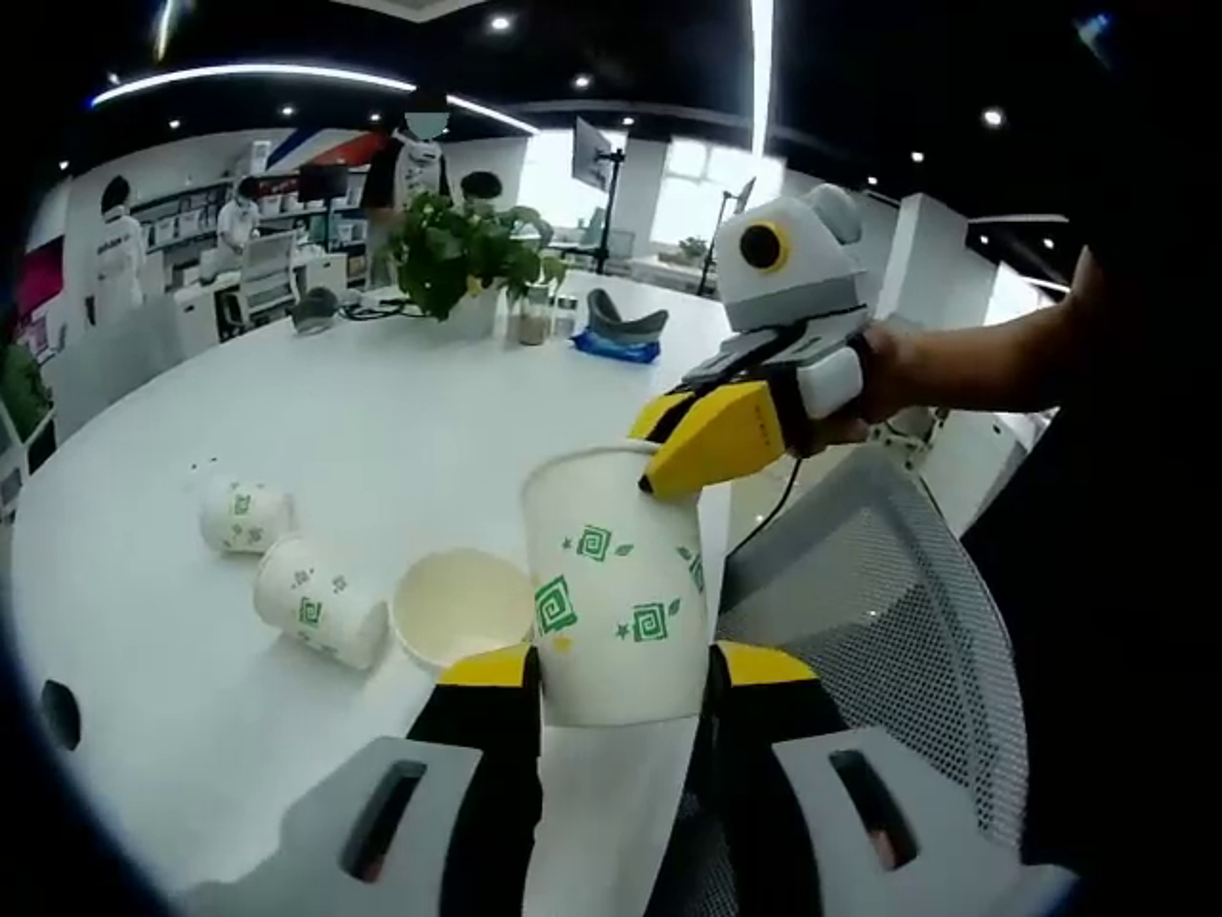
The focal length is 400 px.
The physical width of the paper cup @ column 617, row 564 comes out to 5 centimetres.
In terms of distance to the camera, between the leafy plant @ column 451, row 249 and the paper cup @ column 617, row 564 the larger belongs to the leafy plant.
